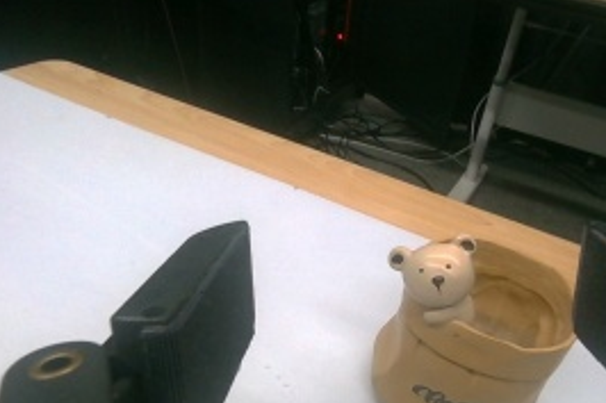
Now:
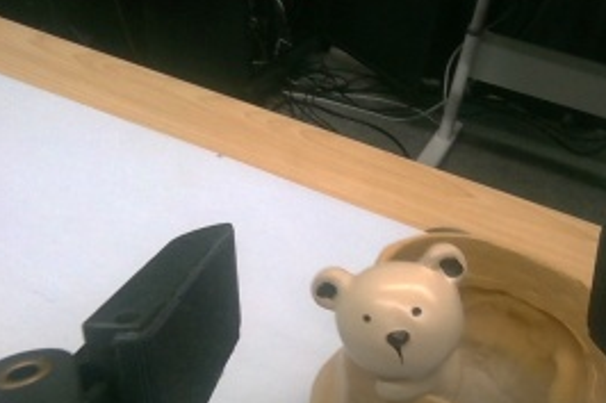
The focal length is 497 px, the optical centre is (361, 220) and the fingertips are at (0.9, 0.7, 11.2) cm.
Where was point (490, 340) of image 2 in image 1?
[497, 315]
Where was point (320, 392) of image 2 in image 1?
[381, 341]
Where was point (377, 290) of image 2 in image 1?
[426, 257]
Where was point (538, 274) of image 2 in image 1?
[528, 265]
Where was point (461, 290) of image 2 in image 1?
[473, 263]
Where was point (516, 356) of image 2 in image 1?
[514, 326]
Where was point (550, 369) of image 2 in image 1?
[535, 330]
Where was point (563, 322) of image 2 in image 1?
[544, 297]
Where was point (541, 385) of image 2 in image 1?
[530, 339]
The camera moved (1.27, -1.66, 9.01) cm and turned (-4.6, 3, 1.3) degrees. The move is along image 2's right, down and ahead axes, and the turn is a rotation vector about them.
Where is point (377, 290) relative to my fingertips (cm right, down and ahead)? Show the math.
In image 1: (426, 257)
Lens distortion: small
With the camera's turn undone = (426, 257) rotated by (4.6, -3, -1.3) degrees = (400, 216)
Shift in y = 216 - 290 = -74 px
Pixels from centre = 216 - 220 = -4 px
Depth = (focal length × move down - pixels from centre × move ahead) / shift = (497 × (-1.66) - (-4) × 9.01) / (-74) = (-825.02 - (-36.04)) / (-74) = -788.98 / (-74) = 10.7 cm
Right of the camera = (x - centre x) × depth / focal length = (377 - 361) × 10.7 / 497 = 0.3 cm
Down from the camera = (y - centre y) × depth / focal length = (290 - 220) × 10.7 / 497 = 1.5 cm
From the fingertips = (right, down, depth) - fingertips = (0.3, 1.5, 10.7) - (0.9, 0.7, 11.2) = (-0.6, 0.8, -0.5) cm
Between the fingers? yes
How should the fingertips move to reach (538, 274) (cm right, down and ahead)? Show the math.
In image 1: (528, 265)
Lens distortion: small
With the camera's turn undone = (528, 265) rotated by (4.6, -3, -1.3) degrees = (499, 221)
Shift in y = 221 - 274 = -53 px
Pixels from centre = 221 - 220 = 1 px
Depth = (focal length × move down - pixels from centre × move ahead) / shift = (497 × (-1.66) - 1 × 9.01) / (-53) = (-825.02 - 9.01) / (-53) = -834.03 / (-53) = 15.7 cm
Right of the camera = (x - centre x) × depth / focal length = (538 - 361) × 15.7 / 497 = 5.6 cm
Down from the camera = (y - centre y) × depth / focal length = (274 - 220) × 15.7 / 497 = 1.7 cm
From the fingertips = (right, down, depth) - fingertips = (5.6, 1.7, 15.7) - (0.9, 0.7, 11.2) = (4.7, 1.0, 4.5) cm
Between the fingers? no
